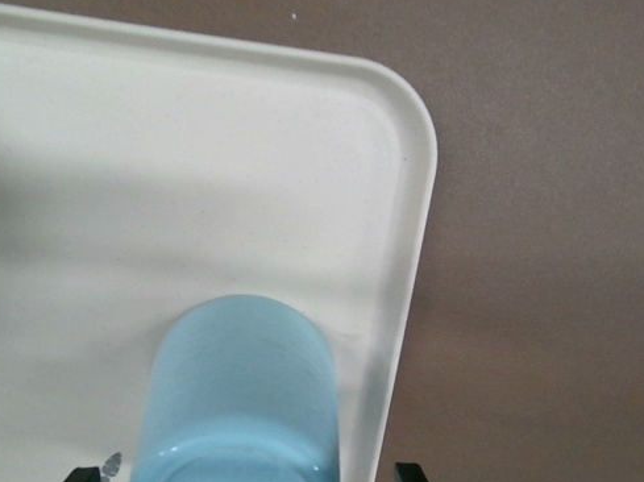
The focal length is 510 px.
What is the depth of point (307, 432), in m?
0.132
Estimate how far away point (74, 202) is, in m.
0.188
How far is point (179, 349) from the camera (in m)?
0.177
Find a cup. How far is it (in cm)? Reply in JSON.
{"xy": [239, 437], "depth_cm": 12.4}
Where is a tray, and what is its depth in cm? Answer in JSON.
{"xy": [120, 160], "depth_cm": 18.5}
